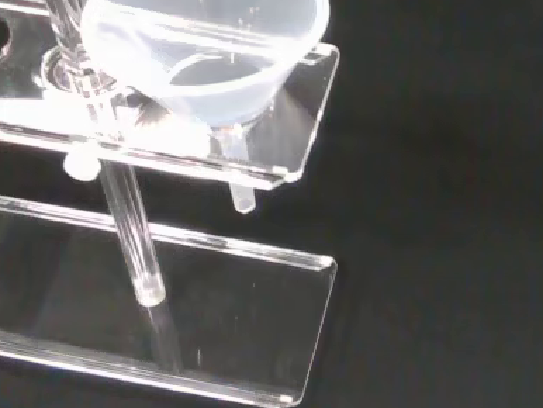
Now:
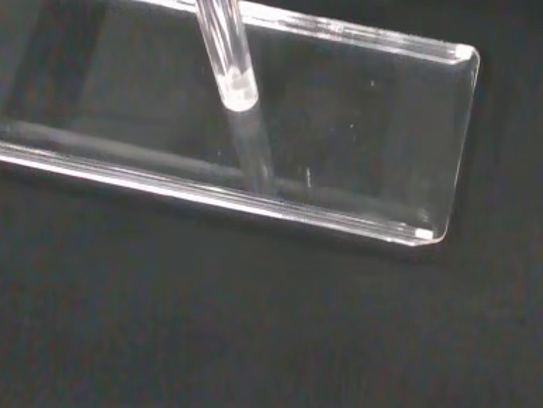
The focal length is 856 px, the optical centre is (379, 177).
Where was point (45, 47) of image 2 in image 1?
[6, 260]
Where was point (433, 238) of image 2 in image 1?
[292, 402]
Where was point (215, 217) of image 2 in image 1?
[125, 388]
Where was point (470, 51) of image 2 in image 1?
[330, 260]
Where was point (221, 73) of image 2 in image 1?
[135, 278]
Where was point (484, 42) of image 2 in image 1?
[343, 253]
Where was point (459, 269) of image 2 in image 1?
out of view
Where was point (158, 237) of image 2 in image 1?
[78, 404]
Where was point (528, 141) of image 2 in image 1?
[371, 327]
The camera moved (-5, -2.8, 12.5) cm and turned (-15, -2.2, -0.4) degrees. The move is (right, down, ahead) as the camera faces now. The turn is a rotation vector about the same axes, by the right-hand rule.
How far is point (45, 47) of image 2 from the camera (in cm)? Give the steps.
Match in image 1: (6, 260)
Lens distortion: small
Without the rotation = (6, 260) rotated by (15, 2.2, 0.4) degrees = (42, 32)
Shift in y = 32 - 47 = -15 px
Pixels from centre = 32 - 177 = -145 px
Depth = (focal length · move down - pixels from centre · move ahead) / shift = (856 · (-2.8) - (-145) · 12.5) / (-15) = (-2396.8 - (-1812.5)) / (-15) = -584.3 / (-15) = 39.0 cm
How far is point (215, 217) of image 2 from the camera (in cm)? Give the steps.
Match in image 1: (125, 388)
Lens distortion: small
Without the rotation = (125, 388) rotated by (15, 2.2, 0.4) degrees = (167, 157)
Shift in y = 157 - 217 = -60 px
Pixels from centre = 157 - 177 = -20 px
Depth = (focal length · move down - pixels from centre · move ahead) / shift = (856 · (-2.8) - (-20) · 12.5) / (-60) = (-2396.8 - (-250)) / (-60) = -2146.8 / (-60) = 35.8 cm
